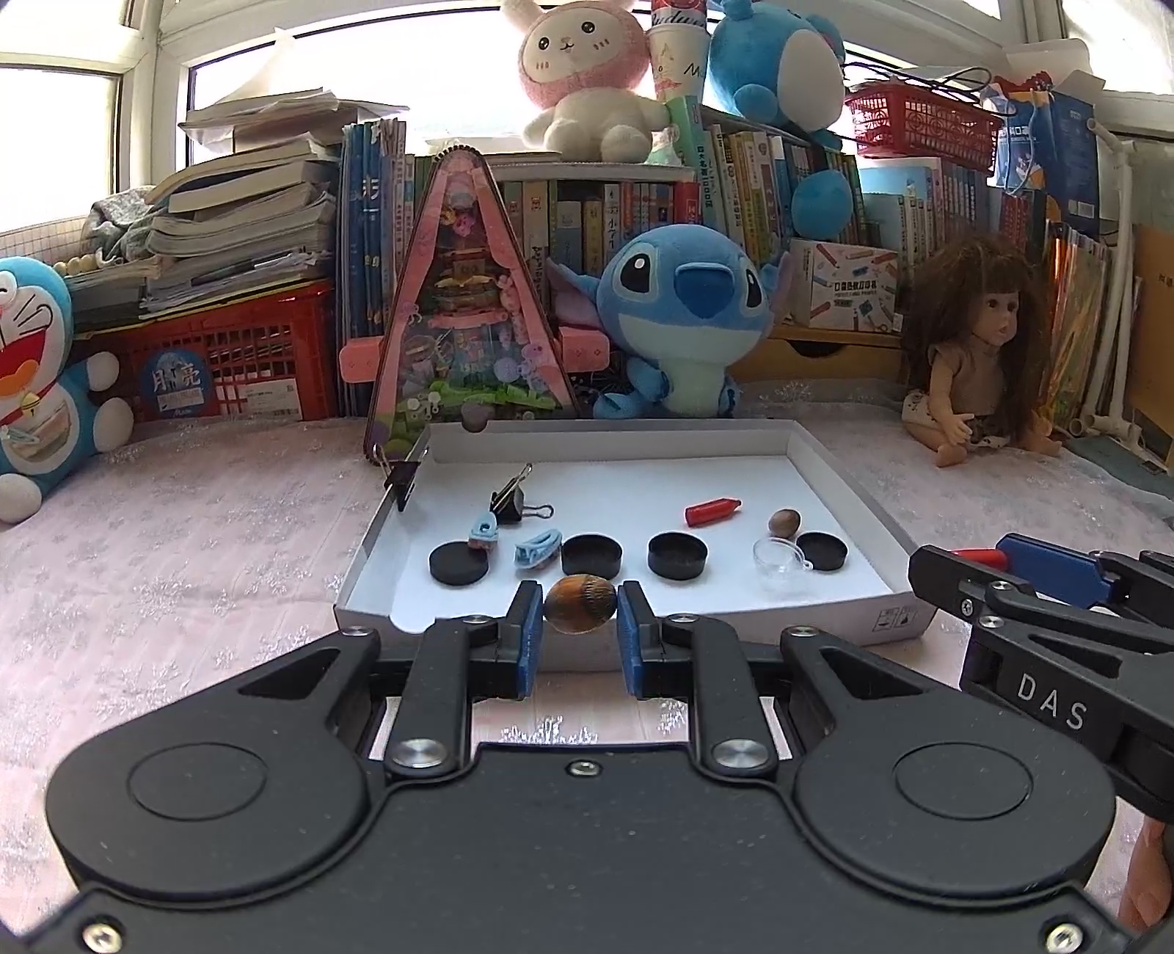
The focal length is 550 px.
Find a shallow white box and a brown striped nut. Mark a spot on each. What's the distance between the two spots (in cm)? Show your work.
Shallow white box: at (843, 478), depth ≈ 35.5 cm
Brown striped nut: at (579, 602), depth ≈ 14.7 cm
Gap in the image plane ≈ 18.6 cm
Depth gap = 35.5 − 14.7 = 20.8 cm
Distance = √(gap in the image plane² + depth gap²) = √(18.6² + 20.8²) = 27.9 cm
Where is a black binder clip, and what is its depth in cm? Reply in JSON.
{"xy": [513, 503], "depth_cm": 34.5}
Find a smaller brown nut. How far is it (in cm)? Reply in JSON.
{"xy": [785, 523], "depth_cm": 33.3}
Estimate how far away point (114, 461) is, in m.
0.402
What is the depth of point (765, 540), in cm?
33.4
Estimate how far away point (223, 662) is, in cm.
21.9
